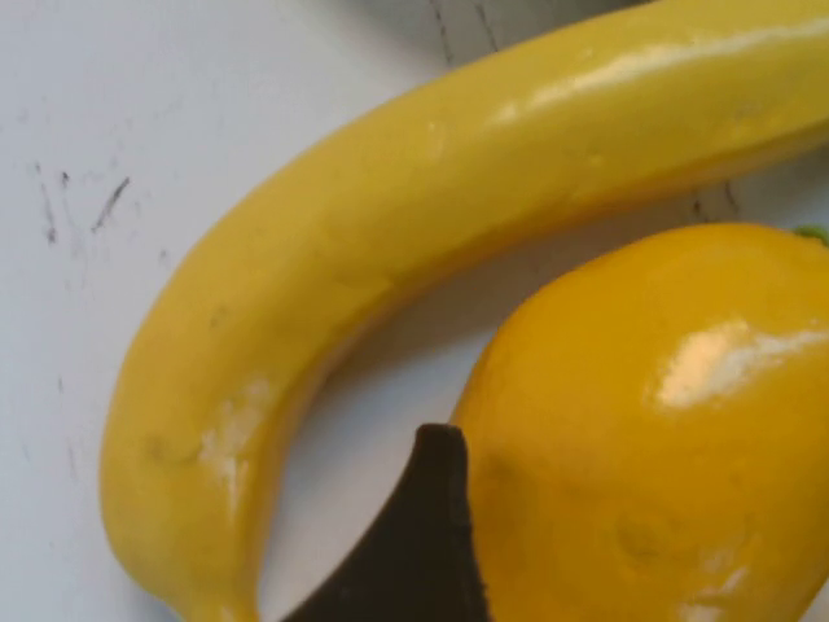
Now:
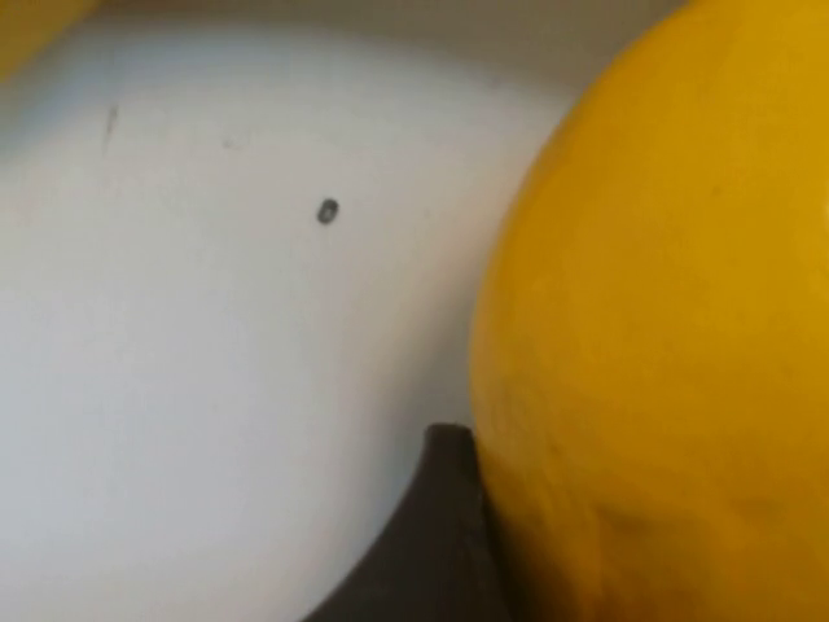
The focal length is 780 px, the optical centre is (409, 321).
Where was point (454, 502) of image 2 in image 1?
on the gripper
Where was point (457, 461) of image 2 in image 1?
on the gripper
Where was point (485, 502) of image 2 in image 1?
on the gripper
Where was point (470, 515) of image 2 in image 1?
on the gripper
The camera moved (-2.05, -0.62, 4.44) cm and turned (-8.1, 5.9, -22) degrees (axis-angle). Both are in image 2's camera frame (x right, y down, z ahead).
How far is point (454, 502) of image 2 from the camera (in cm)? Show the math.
Match in image 1: it moves with the camera, so can't triangulate
Depth ~ 8.5 cm
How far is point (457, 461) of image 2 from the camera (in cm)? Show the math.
Match in image 1: it moves with the camera, so can't triangulate
Depth ~ 9.5 cm
